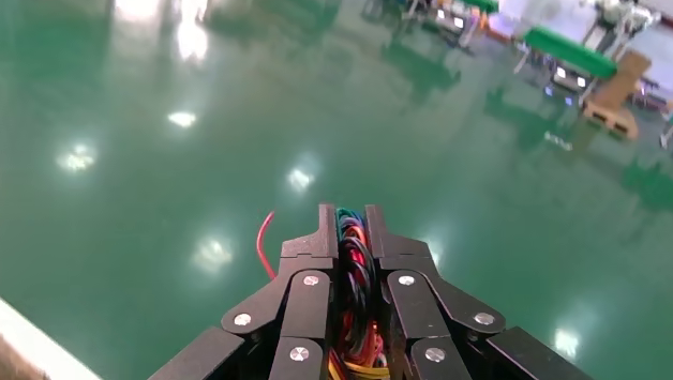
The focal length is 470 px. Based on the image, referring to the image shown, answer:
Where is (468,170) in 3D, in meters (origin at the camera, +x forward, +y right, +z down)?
(2.988, 0.831, -0.119)

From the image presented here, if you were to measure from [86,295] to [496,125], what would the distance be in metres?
3.17

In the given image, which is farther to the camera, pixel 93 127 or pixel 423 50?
pixel 423 50

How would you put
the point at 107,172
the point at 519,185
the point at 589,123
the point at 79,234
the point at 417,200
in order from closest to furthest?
the point at 79,234 → the point at 107,172 → the point at 417,200 → the point at 519,185 → the point at 589,123

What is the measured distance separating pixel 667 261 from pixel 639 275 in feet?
1.27

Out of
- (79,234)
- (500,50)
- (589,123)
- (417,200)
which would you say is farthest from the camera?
(500,50)

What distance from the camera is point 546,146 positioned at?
3.73 metres

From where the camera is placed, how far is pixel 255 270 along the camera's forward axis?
175.4 centimetres

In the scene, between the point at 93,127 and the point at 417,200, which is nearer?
the point at 93,127

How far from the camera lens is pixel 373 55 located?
4.06 meters

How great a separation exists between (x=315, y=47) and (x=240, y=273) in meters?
2.54

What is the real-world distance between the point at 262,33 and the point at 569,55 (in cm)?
331.0

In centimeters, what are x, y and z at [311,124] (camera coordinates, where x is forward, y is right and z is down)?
(279.8, -15.3, -38.5)

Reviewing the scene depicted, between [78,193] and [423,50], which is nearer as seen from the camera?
[78,193]

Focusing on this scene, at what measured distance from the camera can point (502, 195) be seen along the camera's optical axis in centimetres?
287.7

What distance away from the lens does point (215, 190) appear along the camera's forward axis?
204.1 centimetres

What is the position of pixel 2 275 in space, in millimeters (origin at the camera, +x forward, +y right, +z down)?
(1373, -1023, 262)

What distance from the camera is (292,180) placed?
7.531 feet

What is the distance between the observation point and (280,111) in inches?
110.11

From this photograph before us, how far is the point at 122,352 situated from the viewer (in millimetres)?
1318

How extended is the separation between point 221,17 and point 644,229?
337.7 centimetres

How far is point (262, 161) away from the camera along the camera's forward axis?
7.678 ft

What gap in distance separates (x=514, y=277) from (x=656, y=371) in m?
0.71
